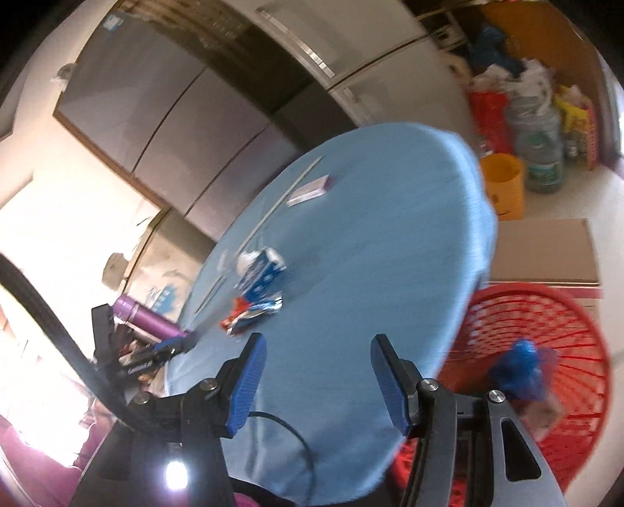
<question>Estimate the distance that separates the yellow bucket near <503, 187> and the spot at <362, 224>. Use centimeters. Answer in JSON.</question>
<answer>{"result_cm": 66.5}</answer>
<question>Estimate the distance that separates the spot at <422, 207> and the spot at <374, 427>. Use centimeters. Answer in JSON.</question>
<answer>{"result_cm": 22.0}</answer>
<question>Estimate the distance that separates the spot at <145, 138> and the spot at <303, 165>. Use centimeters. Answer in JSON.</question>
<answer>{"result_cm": 68.8}</answer>
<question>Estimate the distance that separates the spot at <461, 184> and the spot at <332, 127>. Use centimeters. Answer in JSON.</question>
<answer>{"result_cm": 134.6}</answer>
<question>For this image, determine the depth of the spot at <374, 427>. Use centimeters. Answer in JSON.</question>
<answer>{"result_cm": 14.9}</answer>
